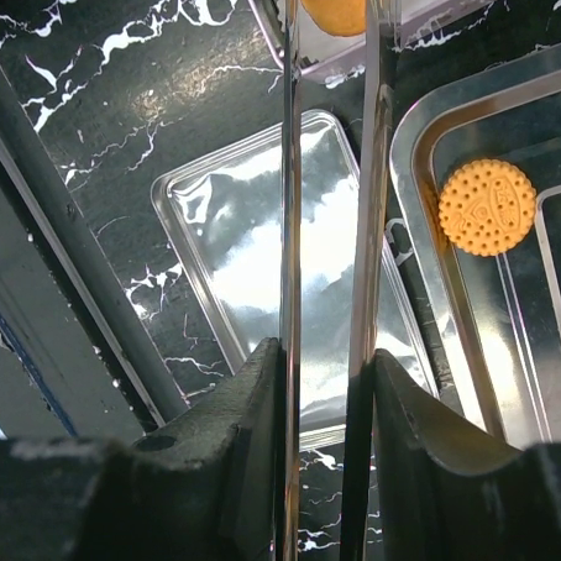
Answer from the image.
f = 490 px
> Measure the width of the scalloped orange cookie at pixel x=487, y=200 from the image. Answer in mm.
47 millimeters.
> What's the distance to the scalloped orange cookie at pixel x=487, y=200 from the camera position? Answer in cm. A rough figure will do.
24 centimeters.
